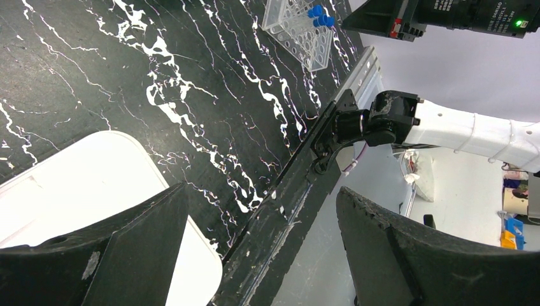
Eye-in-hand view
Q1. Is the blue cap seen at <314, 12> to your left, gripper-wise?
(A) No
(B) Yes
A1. (A) No

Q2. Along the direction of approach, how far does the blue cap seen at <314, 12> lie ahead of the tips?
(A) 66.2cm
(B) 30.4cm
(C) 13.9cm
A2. (B) 30.4cm

